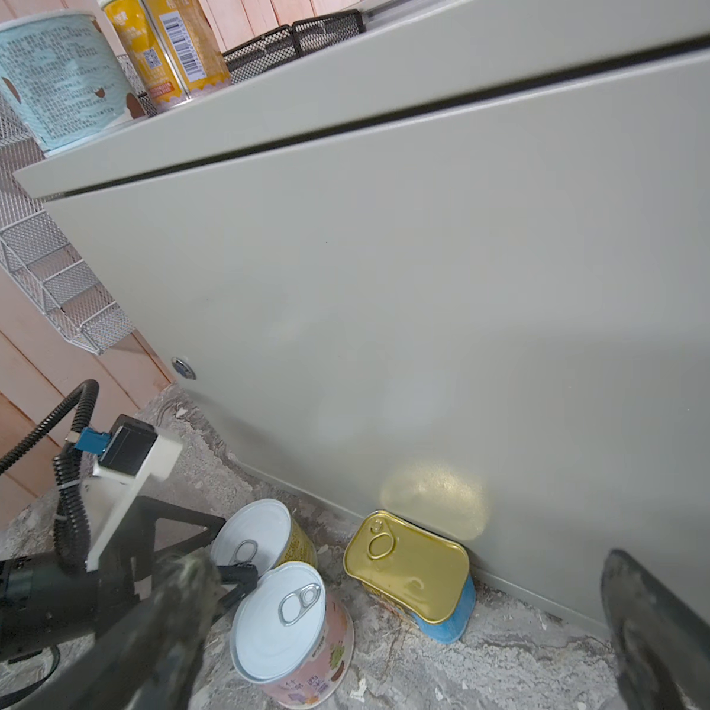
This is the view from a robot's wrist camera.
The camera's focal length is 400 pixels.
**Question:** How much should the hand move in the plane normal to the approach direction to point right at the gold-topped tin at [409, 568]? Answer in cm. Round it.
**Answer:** 1cm right; 19cm down.

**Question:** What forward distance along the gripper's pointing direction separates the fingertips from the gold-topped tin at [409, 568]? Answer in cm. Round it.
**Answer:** 14cm.

